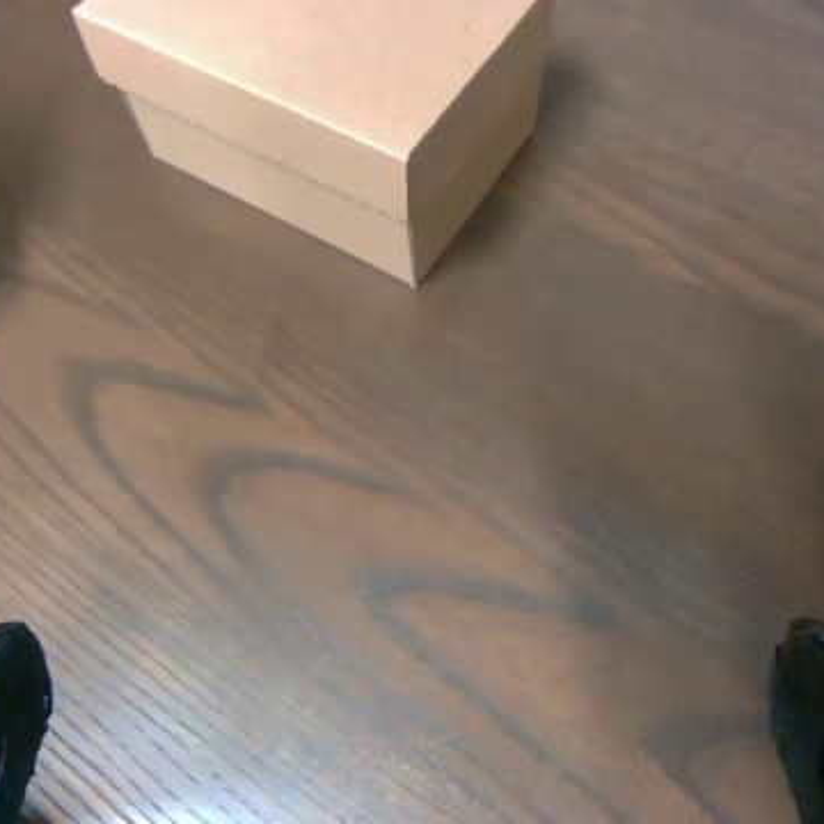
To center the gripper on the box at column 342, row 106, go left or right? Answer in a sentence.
To grasp the box at column 342, row 106, the jaws have to slide left.
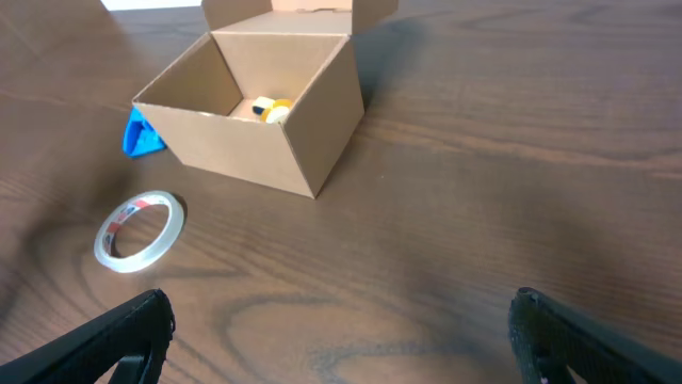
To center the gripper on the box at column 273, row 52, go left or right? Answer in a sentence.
To grasp the box at column 273, row 52, the jaws have to slide left.
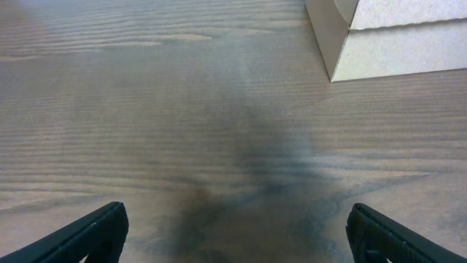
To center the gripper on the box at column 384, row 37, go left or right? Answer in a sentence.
To grasp the box at column 384, row 37, the jaws have to slide right.
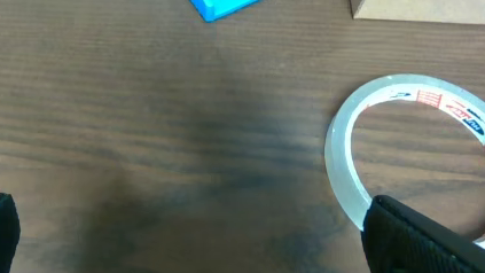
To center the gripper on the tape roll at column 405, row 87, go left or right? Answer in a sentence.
To grasp the tape roll at column 405, row 87, the jaws have to slide right.
